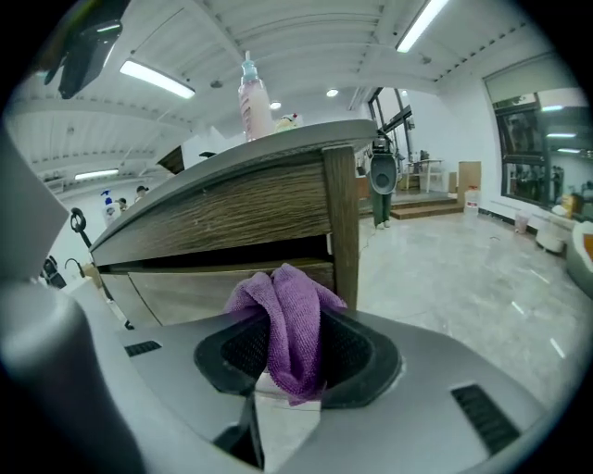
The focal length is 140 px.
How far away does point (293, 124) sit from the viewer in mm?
366

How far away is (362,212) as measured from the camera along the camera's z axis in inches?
96.67

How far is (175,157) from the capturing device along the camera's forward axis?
117.86 inches

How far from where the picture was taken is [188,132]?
234.3cm

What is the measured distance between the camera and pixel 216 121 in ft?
7.800

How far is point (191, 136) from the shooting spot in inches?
97.89

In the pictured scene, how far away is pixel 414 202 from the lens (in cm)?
210.3

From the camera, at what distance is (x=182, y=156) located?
9.132ft
